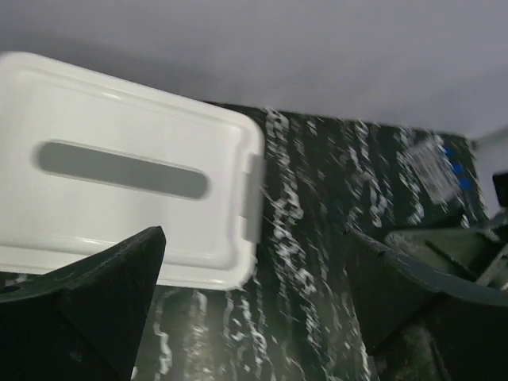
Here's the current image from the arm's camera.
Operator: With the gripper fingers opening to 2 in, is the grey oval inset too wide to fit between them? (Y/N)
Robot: N
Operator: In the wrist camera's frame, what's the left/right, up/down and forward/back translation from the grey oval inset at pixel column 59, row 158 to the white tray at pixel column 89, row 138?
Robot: 0.8 in right, 0.9 in up and 0.6 in forward
